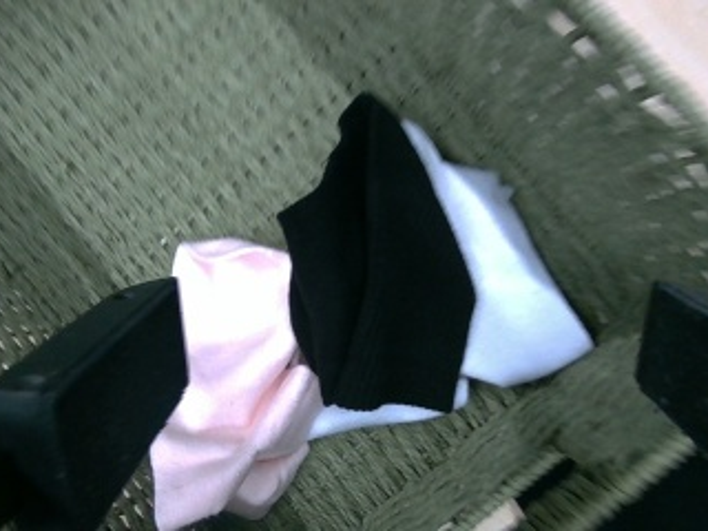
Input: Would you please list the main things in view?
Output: Pink, black and pale bluish-white cloths, a greenish woven basket, and black gripper fingers.
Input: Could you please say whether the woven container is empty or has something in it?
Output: It has some items in it.
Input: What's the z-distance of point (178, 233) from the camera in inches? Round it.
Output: 11 in
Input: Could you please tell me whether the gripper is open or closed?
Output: It is open.
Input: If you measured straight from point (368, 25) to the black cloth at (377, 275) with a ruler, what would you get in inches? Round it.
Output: 6 in
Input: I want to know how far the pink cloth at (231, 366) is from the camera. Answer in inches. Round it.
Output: 9 in
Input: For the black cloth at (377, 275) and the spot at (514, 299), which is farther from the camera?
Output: The spot at (514, 299)
